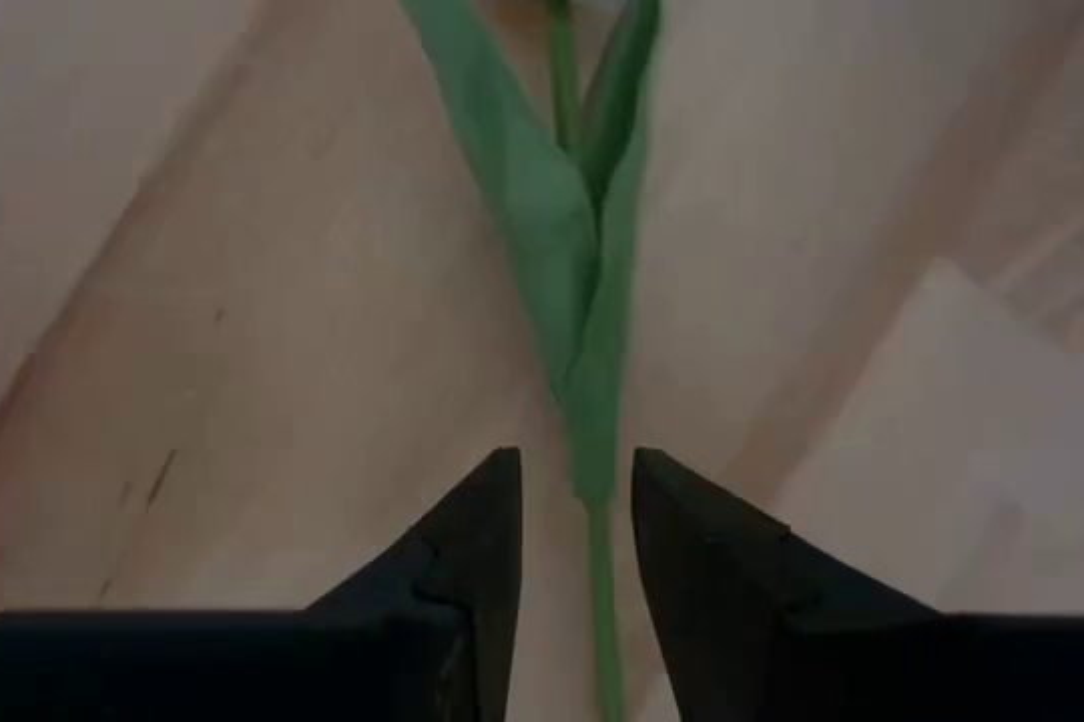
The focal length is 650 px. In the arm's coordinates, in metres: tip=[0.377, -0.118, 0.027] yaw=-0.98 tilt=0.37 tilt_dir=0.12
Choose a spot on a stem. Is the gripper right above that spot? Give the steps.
Stem: at (593, 552)
Going straight down, the gripper lands at: (554, 460)
Offset right in the image ≈ 0.008 m
Offset up in the image ≈ -0.020 m
Image right, in the arm's axes = (cos(yaw), sin(yaw)) = (cos(-0.98), sin(-0.98)) = (0.557, -0.830)
Image up, in the arm's axes = (-sin(yaw), cos(yaw)) = (0.830, 0.557)
Move = offset right × image right + offset up × image up = 0.008 × (0.557, -0.830) + (-0.020) × (0.830, 0.557) = (-0.012, -0.018) m
Goal = tip + move = (0.377, -0.118) + (-0.012, -0.018) = (0.365, -0.136) m
Distance to move = √((-0.012)² + (-0.018)²) = 0.022 m
Lined up (within 0.02 m)? 0.022 ≥ 0.02, so no
